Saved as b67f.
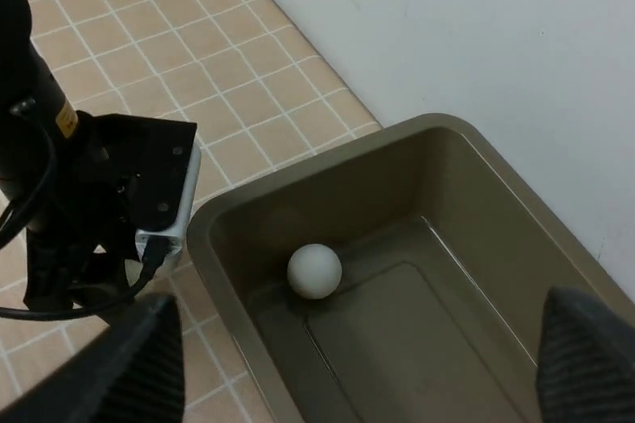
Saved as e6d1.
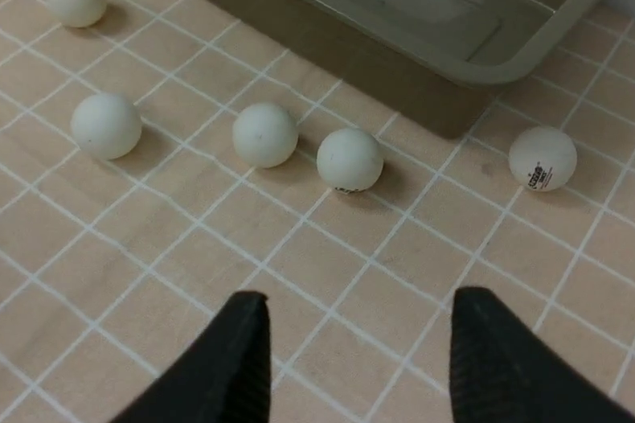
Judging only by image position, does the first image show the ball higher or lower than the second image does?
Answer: Lower.
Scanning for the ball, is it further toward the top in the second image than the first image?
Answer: Yes.
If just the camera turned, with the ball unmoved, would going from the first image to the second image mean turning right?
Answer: No.
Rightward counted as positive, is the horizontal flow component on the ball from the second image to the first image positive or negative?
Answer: Negative.
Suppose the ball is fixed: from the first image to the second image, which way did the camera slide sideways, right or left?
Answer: Left.
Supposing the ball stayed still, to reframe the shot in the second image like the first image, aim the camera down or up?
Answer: Up.
